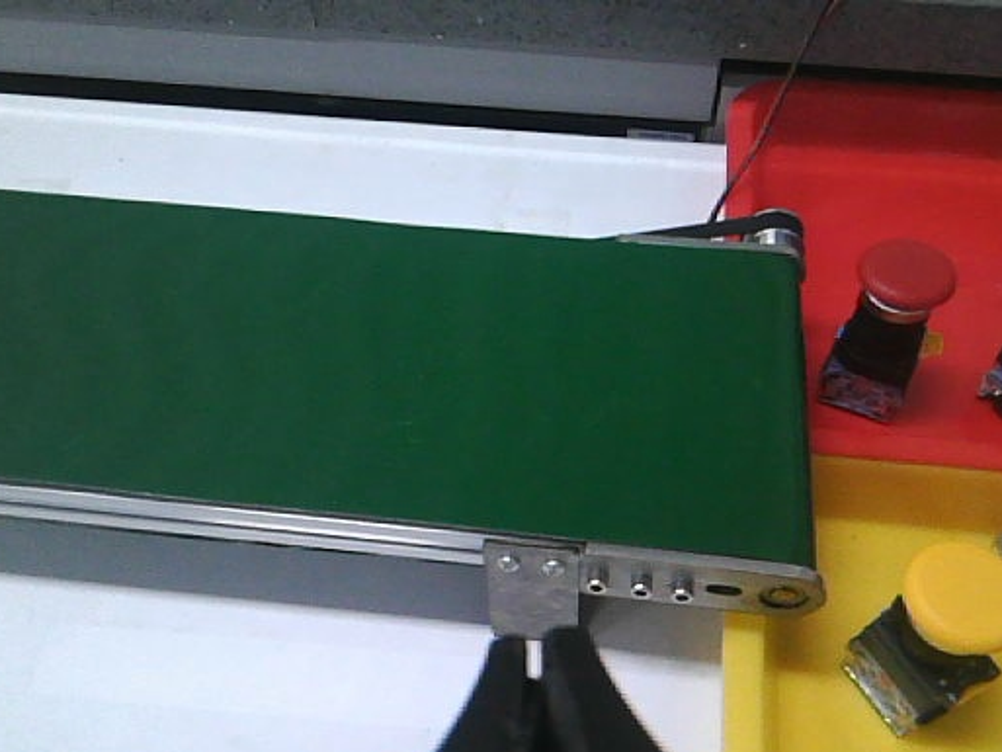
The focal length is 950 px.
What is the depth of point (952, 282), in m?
0.375
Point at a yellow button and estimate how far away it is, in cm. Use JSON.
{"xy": [963, 596], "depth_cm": 29.4}
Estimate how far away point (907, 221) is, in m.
0.508
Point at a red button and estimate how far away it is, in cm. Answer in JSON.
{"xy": [909, 274], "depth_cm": 37.7}
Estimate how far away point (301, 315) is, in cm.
38.2
